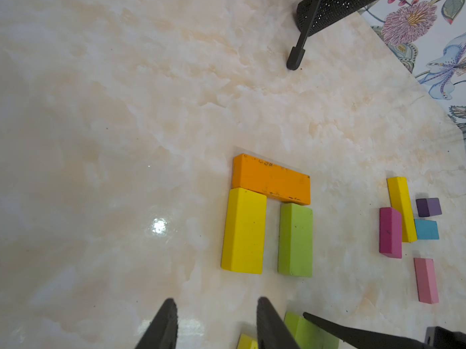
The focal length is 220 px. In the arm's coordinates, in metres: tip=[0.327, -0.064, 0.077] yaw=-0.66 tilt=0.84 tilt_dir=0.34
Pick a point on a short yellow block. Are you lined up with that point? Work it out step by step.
Short yellow block: at (243, 231)
Spot straight below the gripper: (166, 284)
Gap right in the picture ≈ 0.054 m
Gap up in the picture ≈ 0.033 m
Picture right, in the arm's axes = (cos(yaw), sin(yaw)) = (cos(-0.66), sin(-0.66)) = (0.790, -0.613)
Picture up, in the arm's axes = (-sin(yaw), cos(yaw)) = (0.613, 0.790)
Move = gap right × picture right + gap up × picture up = 0.054 × (0.790, -0.613) + 0.033 × (0.613, 0.790) = (0.063, -0.007) m
Goal = tip + move = (0.327, -0.064) + (0.063, -0.007) = (0.390, -0.071) m
Length of the move = √(0.063² + (-0.007)²) = 0.063 m
Lined up (within 0.02 m)? 0.063 ≥ 0.02, so no
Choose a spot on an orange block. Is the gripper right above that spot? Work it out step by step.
Orange block: at (271, 178)
Spot straight below the gripper: (166, 284)
Gap right in the picture ≈ 0.086 m
Gap up in the picture ≈ 0.077 m
Picture right, in the arm's axes = (cos(yaw), sin(yaw)) = (cos(-0.66), sin(-0.66)) = (0.790, -0.613)
Picture up, in the arm's axes = (-sin(yaw), cos(yaw)) = (0.613, 0.790)
Move = gap right × picture right + gap up × picture up = 0.086 × (0.790, -0.613) + 0.077 × (0.613, 0.790) = (0.115, 0.008) m
Goal = tip + move = (0.327, -0.064) + (0.115, 0.008) = (0.442, -0.056) m
Length of the move = √(0.115² + 0.008²) = 0.115 m
Lined up (within 0.02 m)? 0.115 ≥ 0.02, so no
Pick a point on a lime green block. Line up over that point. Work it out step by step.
Lime green block: at (295, 239)
Spot straight below the gripper: (166, 284)
Gap right in the picture ≈ 0.112 m
Gap up in the picture ≈ 0.027 m
Picture right, in the arm's axes = (cos(yaw), sin(yaw)) = (cos(-0.66), sin(-0.66)) = (0.790, -0.613)
Picture up, in the arm's axes = (-sin(yaw), cos(yaw)) = (0.613, 0.790)
Move = gap right × picture right + gap up × picture up = 0.112 × (0.790, -0.613) + 0.027 × (0.613, 0.790) = (0.105, -0.047) m
Goal = tip + move = (0.327, -0.064) + (0.105, -0.047) = (0.432, -0.111) m
Length of the move = √(0.105² + (-0.047)²) = 0.115 m
Lined up before the move (within 0.02 m)? 0.115 ≥ 0.02, so no
